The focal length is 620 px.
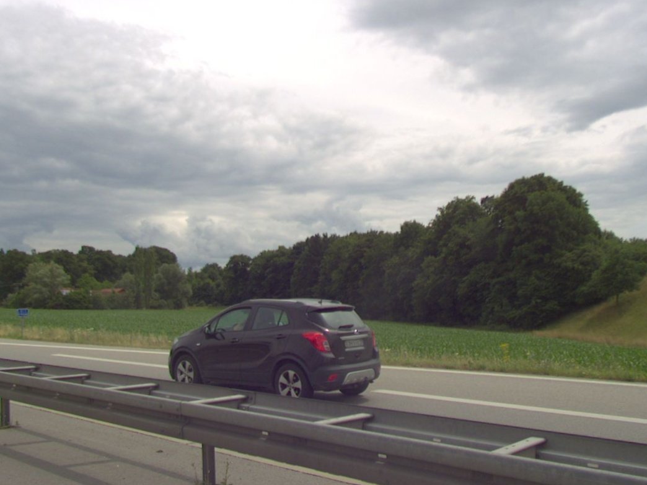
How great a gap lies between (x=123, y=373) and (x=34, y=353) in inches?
294

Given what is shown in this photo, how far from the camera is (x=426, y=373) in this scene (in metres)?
8.13

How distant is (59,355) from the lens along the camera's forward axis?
1895 cm

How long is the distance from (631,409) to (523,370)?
15.2ft

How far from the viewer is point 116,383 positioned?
1212 cm

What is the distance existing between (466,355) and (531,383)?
3495 mm

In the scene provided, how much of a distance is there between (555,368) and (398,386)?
22.0 ft

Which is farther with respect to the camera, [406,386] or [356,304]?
[356,304]

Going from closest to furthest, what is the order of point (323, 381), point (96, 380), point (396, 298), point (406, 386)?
point (406, 386)
point (323, 381)
point (396, 298)
point (96, 380)

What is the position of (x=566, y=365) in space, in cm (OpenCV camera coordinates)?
(544, 269, 1393)

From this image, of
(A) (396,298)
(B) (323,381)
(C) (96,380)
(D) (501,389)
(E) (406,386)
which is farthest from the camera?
(C) (96,380)

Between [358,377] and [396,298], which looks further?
[396,298]

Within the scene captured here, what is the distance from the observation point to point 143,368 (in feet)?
48.7

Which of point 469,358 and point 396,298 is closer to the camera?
point 469,358

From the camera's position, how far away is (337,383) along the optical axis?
891cm

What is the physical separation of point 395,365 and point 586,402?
3556mm

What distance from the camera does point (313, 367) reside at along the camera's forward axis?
9.03 m

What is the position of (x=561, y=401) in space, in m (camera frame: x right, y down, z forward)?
(3.84, 2.50, 10.02)

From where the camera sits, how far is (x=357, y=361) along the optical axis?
861 cm

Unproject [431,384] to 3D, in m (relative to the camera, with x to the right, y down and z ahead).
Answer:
(1.42, 1.83, 8.16)

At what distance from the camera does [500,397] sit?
10.3 m

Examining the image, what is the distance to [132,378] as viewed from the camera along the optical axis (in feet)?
42.9

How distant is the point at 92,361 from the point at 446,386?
11.9m
